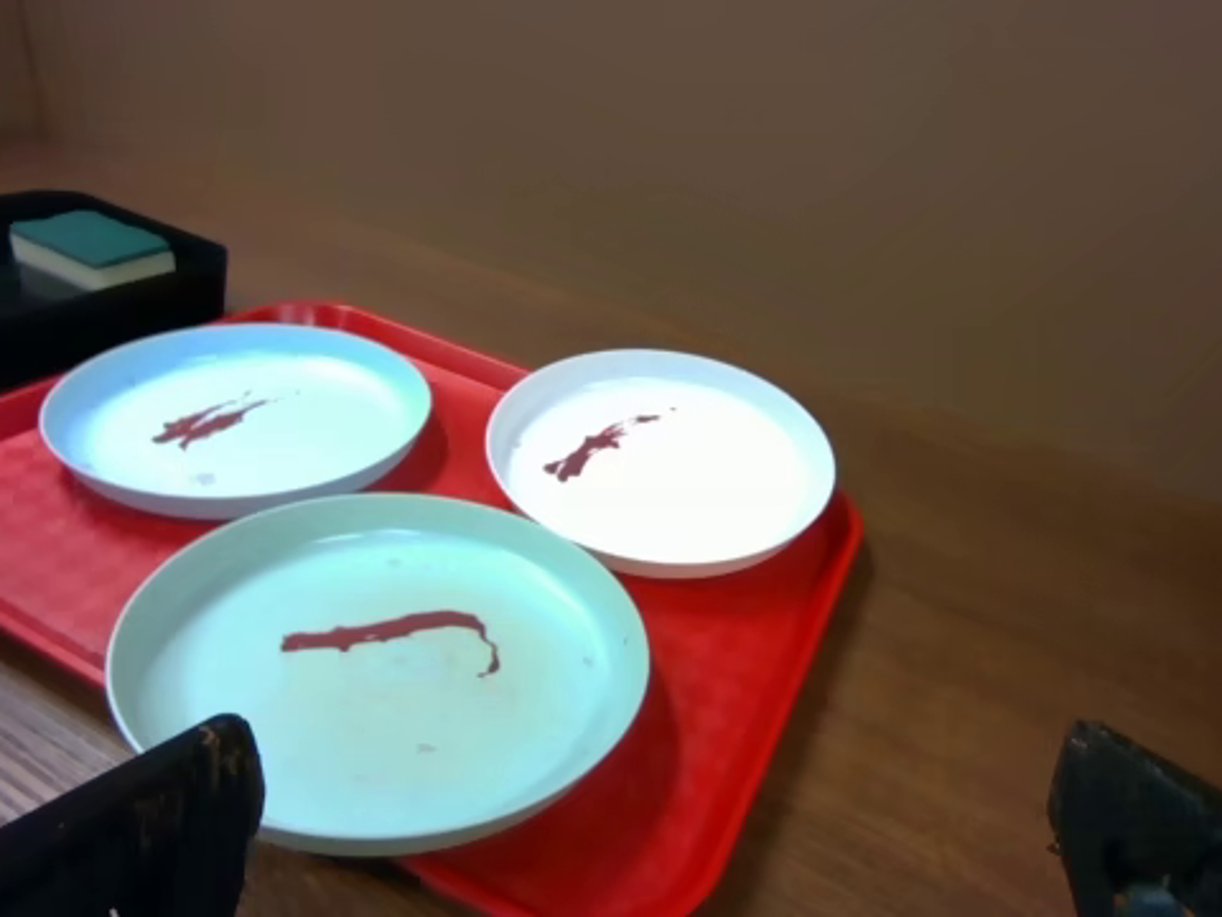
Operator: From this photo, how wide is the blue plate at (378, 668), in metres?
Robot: 0.180 m
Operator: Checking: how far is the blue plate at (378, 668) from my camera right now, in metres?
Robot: 0.307 m
